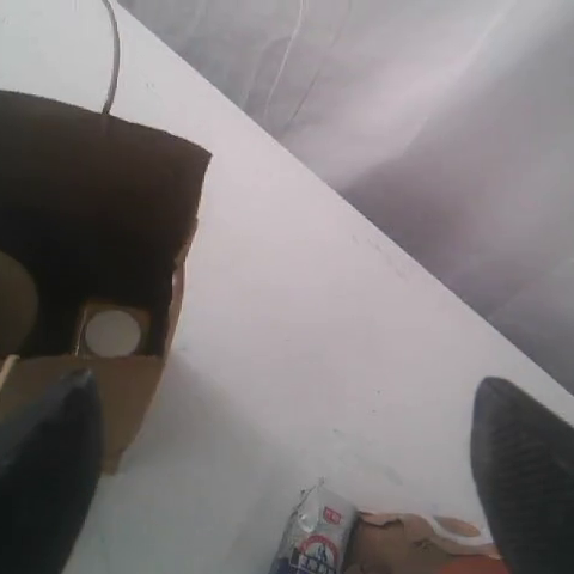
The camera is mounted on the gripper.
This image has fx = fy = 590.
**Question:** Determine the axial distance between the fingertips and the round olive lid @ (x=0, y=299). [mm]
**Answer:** About 243 millimeters.

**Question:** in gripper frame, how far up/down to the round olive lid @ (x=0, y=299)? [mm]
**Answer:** Down by 81 millimeters.

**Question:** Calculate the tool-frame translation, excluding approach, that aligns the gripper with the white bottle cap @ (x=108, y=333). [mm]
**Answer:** Left by 151 millimeters / down by 164 millimeters.

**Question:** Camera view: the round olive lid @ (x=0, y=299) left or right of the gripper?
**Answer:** Left.

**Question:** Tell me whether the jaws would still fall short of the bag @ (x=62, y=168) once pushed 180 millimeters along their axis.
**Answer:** Yep.

